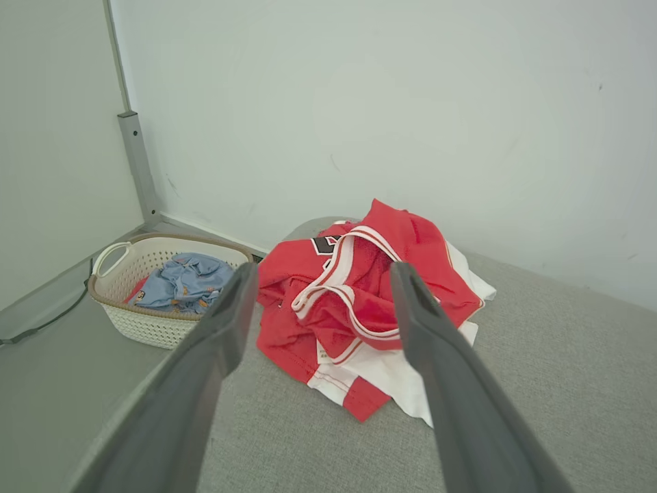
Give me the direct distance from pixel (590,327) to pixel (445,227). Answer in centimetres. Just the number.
31.0

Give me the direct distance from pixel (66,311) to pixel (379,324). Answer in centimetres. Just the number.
78.2

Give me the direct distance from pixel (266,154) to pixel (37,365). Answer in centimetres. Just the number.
61.6

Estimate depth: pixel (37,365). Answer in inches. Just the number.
24.2

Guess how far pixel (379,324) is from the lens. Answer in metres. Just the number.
0.272

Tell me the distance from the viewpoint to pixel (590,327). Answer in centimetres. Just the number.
38.1

